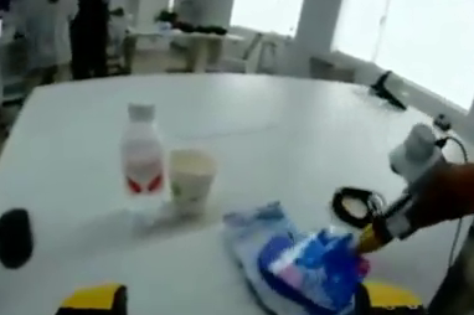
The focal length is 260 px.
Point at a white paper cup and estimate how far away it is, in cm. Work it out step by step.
Position in the image: (192, 168)
Opposite edges: (192, 149), (192, 215)
Apparent size = 215 - 149 = 66 px
Real size: about 9.8 cm
Distance = focal length * real size / apparent size = 260 * 9.8 / 66 = 38.6 cm
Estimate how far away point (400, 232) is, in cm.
29.7
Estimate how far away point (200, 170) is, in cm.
35.5
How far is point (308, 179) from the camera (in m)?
0.54
